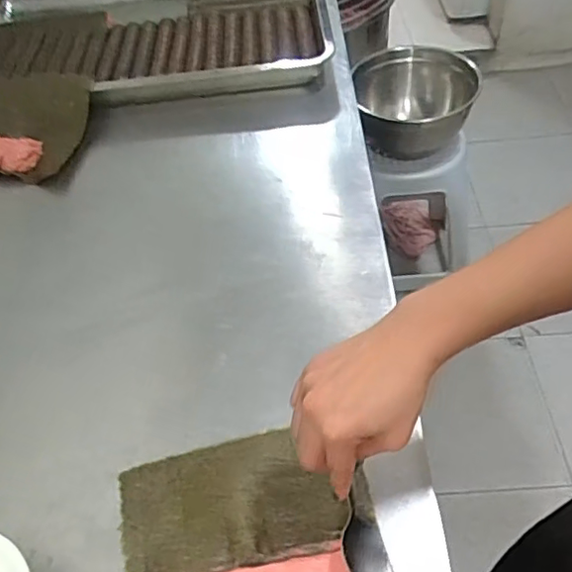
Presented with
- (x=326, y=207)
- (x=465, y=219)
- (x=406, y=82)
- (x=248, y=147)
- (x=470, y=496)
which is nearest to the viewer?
(x=326, y=207)

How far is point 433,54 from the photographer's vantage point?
1324mm

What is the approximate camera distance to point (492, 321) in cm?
36.0

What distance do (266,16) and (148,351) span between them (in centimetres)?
60.2

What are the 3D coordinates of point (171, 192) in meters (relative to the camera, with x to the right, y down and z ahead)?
(-0.142, -0.115, 0.734)

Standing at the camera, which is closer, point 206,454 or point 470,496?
point 206,454

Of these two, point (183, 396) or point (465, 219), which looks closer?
point (183, 396)

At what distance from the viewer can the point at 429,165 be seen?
4.201 ft

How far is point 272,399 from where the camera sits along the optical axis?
53.9cm

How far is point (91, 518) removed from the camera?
478mm

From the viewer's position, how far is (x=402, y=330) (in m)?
0.372

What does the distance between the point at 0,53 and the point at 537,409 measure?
1252 millimetres

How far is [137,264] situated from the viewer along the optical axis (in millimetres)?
674

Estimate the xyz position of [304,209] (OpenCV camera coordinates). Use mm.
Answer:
(22, -90, 698)

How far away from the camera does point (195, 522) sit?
0.464 meters

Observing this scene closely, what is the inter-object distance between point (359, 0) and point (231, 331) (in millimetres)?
1050

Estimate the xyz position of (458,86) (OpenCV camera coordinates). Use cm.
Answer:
(37.1, -42.7, 128.4)

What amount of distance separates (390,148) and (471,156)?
892 mm

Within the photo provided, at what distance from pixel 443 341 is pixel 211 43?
729 mm

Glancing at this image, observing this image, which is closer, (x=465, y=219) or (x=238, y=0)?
(x=238, y=0)

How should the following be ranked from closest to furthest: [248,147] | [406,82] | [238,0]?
1. [248,147]
2. [238,0]
3. [406,82]

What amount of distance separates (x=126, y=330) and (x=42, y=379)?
0.309ft

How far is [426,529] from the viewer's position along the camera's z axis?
0.456 metres
